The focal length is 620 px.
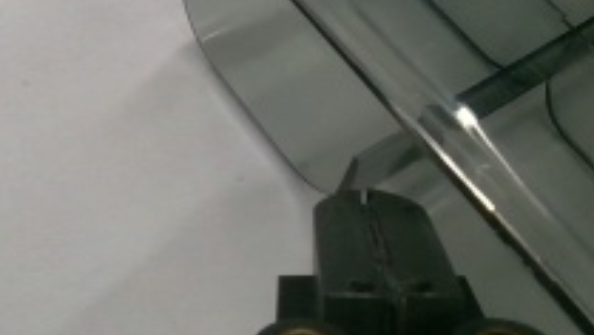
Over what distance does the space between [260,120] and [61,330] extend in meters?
0.061

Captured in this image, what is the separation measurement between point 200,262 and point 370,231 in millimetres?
46

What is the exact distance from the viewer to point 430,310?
2.90 inches

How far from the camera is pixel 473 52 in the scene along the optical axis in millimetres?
156

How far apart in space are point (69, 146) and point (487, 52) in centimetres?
10.3

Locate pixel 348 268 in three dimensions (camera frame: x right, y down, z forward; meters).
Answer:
(0.007, 0.013, 0.080)

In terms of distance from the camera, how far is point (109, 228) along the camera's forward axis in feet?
0.408

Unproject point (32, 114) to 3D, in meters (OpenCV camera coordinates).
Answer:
(-0.057, -0.011, 0.135)

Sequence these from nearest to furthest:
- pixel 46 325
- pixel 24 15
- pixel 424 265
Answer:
pixel 424 265, pixel 46 325, pixel 24 15

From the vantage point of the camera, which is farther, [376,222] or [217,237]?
[217,237]

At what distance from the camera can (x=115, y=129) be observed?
136 millimetres

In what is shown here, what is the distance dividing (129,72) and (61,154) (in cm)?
2.6

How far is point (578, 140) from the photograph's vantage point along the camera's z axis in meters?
0.147

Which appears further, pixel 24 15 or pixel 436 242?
pixel 24 15

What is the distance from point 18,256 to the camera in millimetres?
119

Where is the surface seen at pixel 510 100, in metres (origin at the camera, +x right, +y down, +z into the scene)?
(0.051, -0.016, 0.148)

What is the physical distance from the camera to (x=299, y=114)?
0.428 feet

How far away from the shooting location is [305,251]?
0.419 feet

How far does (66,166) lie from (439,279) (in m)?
0.086

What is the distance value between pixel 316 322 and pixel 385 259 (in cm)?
1.5

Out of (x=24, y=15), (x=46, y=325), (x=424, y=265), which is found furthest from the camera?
(x=24, y=15)

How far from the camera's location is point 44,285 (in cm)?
11.7
